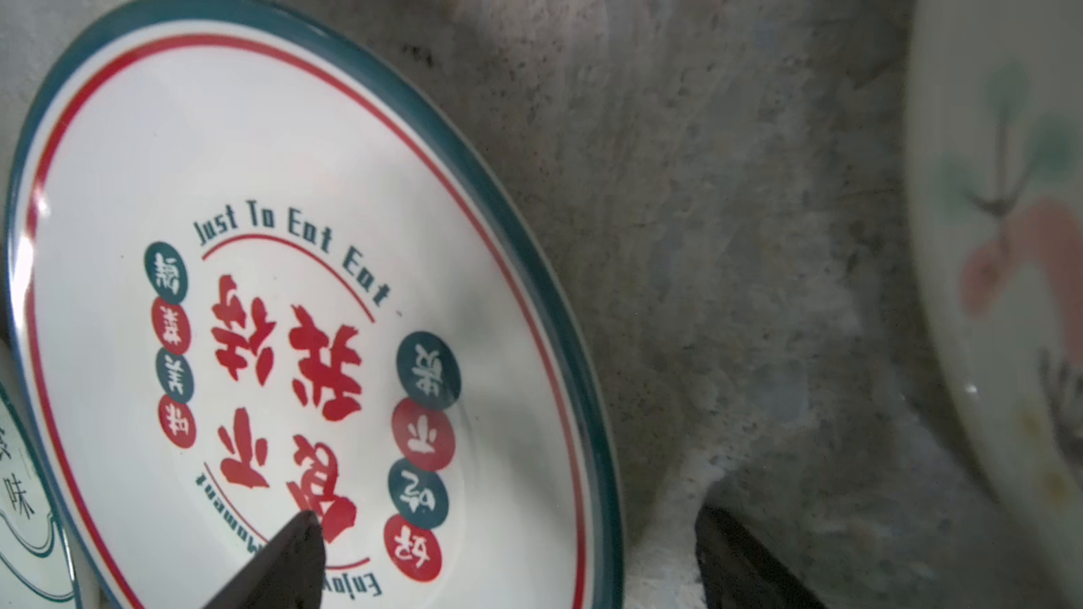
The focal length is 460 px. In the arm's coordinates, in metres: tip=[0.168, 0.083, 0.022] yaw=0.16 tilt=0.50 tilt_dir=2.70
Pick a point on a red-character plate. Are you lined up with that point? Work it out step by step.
Red-character plate: pixel (271, 208)
Going straight down, the gripper lands at: (519, 507)
Error right in the image ≈ -0.071 m
Error up in the image ≈ 0.059 m
Image right, in the arm's axes = (cos(yaw), sin(yaw)) = (cos(0.16), sin(0.16)) = (0.987, 0.159)
Image up, in the arm's axes = (-sin(yaw), cos(yaw)) = (-0.159, 0.987)
Move = error right × image right + error up × image up = -0.071 × (0.987, 0.159) + 0.059 × (-0.159, 0.987) = (-0.079, 0.047) m
New position = tip + move = (0.168, 0.083) + (-0.079, 0.047) = (0.089, 0.130) m
Length of the move = √((-0.079)² + 0.047²) = 0.092 m
Lined up (within 0.02 m)? 0.092 ≥ 0.02, so no
